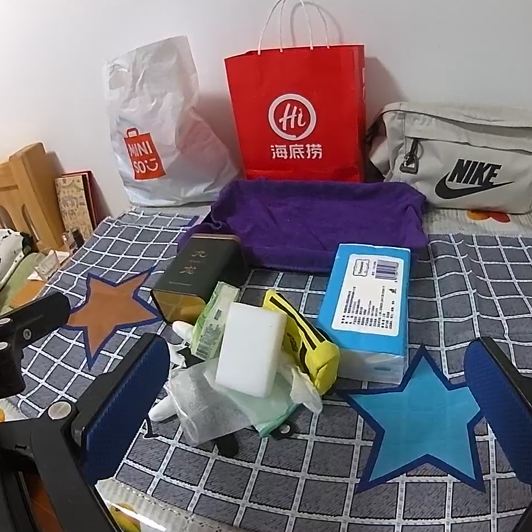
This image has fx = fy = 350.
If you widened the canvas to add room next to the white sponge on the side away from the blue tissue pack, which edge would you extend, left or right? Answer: Left.
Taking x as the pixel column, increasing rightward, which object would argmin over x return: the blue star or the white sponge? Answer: The white sponge.
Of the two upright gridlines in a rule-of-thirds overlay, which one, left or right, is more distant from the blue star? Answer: Left.
